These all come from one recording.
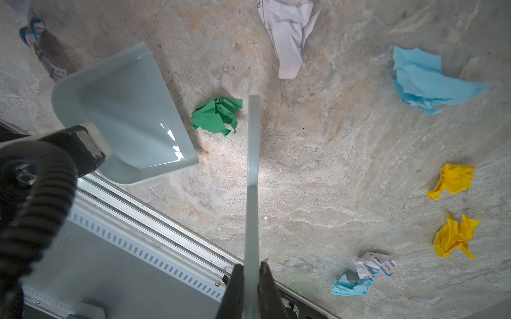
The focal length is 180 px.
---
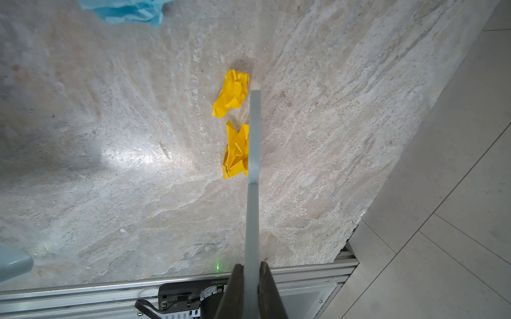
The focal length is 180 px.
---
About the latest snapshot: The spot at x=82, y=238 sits 22 cm from the camera.
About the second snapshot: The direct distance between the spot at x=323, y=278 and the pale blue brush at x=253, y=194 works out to 41 cm.
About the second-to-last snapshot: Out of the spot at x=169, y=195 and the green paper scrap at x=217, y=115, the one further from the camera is the spot at x=169, y=195.
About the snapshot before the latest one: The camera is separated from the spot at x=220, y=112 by 20 cm.
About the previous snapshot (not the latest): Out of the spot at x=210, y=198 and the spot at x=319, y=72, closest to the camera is the spot at x=319, y=72.
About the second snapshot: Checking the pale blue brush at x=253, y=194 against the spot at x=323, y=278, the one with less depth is the pale blue brush at x=253, y=194.
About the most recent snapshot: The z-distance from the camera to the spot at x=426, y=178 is 30 cm.
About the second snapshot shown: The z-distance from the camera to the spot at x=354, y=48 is 18 cm.
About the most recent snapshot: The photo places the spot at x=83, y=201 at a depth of 20 cm.
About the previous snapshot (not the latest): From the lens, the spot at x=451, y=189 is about 20 cm away.
